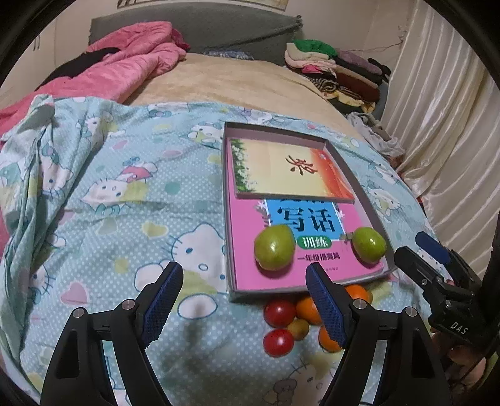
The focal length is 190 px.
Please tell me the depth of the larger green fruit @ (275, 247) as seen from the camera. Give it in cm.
Approximately 17.3 centimetres.
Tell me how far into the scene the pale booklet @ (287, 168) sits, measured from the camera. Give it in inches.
It's about 11.8 inches away.
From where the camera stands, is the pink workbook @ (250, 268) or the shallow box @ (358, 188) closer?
The pink workbook is closest.
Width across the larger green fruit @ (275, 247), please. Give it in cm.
roughly 4.0 centimetres
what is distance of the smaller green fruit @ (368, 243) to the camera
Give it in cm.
Around 20.6 centimetres.
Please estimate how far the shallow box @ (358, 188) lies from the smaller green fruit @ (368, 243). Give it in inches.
Around 4.9 inches.
